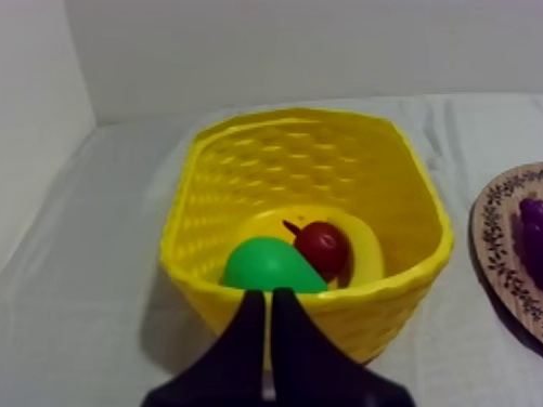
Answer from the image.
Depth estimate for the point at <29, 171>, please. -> Approx. 0.521 m.
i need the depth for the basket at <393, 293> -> Approx. 0.230 m.
